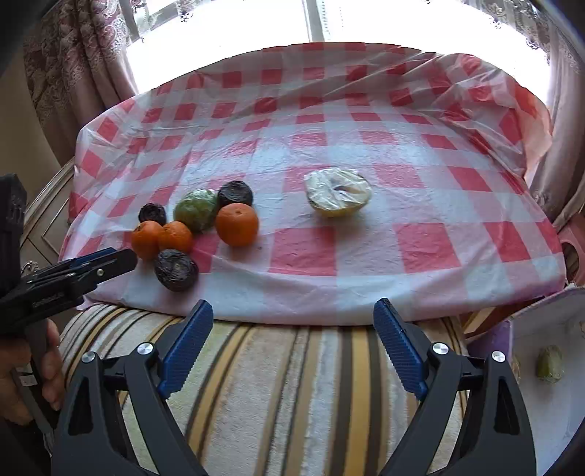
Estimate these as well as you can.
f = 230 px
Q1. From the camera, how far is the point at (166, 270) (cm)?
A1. About 17.2 centimetres

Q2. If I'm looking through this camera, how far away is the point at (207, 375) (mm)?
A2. About 125 millimetres

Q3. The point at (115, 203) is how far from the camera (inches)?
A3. About 13.3 inches

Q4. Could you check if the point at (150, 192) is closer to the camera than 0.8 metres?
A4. Yes

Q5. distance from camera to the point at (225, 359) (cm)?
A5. About 13.6 centimetres

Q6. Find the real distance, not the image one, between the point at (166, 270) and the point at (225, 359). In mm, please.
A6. About 92 millimetres

